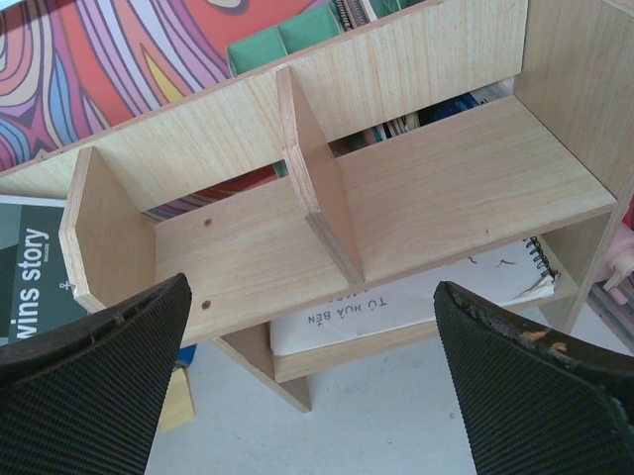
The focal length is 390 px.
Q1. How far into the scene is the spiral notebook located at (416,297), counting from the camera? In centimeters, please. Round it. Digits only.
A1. 39

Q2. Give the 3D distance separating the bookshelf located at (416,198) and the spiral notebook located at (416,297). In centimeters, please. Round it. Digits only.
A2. 11

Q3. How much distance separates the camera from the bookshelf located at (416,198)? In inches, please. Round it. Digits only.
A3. 13

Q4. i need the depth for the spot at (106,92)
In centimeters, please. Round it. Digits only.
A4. 60

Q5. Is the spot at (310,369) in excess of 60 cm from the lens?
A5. no

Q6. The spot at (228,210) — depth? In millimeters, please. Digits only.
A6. 386

